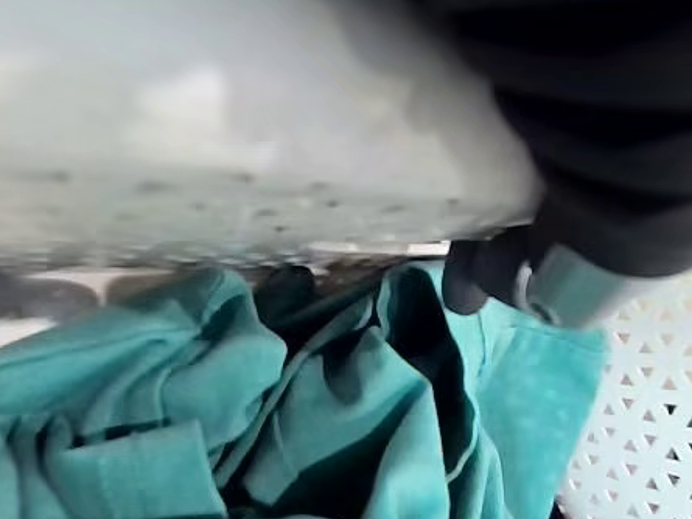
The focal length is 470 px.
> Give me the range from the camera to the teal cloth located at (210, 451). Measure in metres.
approximately 0.114 metres
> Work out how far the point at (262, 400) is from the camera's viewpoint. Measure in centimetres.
approximately 12.5 centimetres
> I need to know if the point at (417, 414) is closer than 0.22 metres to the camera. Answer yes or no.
yes
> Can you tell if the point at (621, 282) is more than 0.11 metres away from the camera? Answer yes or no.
no
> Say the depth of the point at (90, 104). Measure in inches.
approximately 1.7 inches
